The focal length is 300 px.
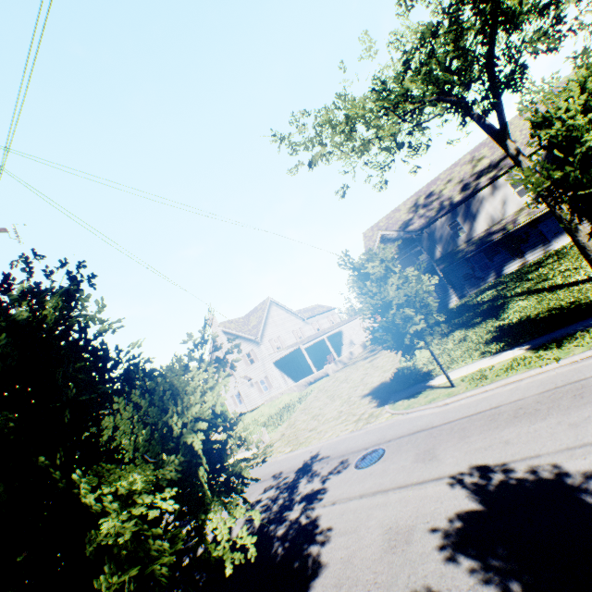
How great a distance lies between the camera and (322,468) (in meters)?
10.7

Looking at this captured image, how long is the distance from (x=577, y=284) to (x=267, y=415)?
26.5 meters

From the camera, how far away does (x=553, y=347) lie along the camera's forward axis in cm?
964

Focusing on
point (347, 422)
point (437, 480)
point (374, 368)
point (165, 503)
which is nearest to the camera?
point (165, 503)

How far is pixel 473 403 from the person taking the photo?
30.2ft

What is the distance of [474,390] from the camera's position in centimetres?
973

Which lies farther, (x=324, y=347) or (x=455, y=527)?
(x=324, y=347)

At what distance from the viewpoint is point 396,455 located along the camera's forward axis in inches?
340

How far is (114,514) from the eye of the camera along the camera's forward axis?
234 cm

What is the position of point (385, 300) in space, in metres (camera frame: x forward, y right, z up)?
(10.86, 3.27, -0.15)

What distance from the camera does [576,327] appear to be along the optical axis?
10141mm

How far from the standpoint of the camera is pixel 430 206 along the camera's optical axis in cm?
2733

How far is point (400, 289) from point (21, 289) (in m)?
10.8

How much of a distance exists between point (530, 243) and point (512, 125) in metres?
11.1

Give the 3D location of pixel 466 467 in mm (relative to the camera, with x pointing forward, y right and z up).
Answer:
(6441, 3714, -3734)

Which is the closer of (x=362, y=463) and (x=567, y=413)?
(x=567, y=413)

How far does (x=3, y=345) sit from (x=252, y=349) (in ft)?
108

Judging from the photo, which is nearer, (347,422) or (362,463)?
(362,463)

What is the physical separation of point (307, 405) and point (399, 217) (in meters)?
20.6

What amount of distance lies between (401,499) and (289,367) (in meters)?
29.6

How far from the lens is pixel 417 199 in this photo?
29.9 m

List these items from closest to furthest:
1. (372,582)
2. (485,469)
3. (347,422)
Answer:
(372,582), (485,469), (347,422)

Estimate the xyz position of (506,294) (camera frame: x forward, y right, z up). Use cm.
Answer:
(1800, 1280, 8)
